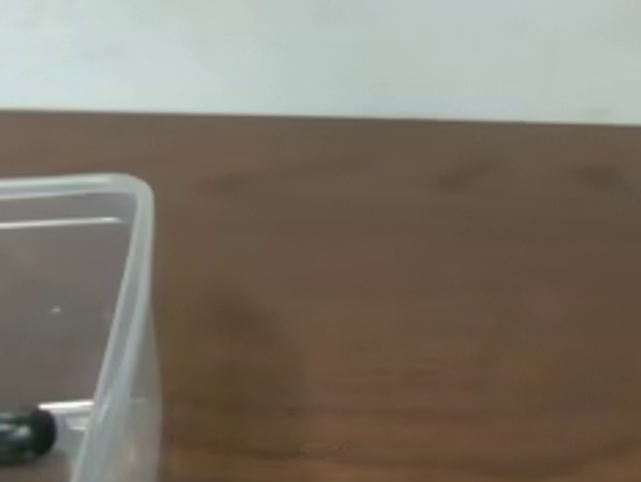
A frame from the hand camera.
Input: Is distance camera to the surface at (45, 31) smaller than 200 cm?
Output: Yep
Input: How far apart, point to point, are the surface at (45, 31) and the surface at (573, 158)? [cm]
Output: Best guess: 36 cm.
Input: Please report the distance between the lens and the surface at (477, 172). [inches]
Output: Its depth is about 22 in.
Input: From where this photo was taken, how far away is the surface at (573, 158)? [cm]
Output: Its depth is about 56 cm.
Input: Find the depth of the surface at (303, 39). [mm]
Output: 603 mm.
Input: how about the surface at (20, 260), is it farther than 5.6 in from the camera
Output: Yep
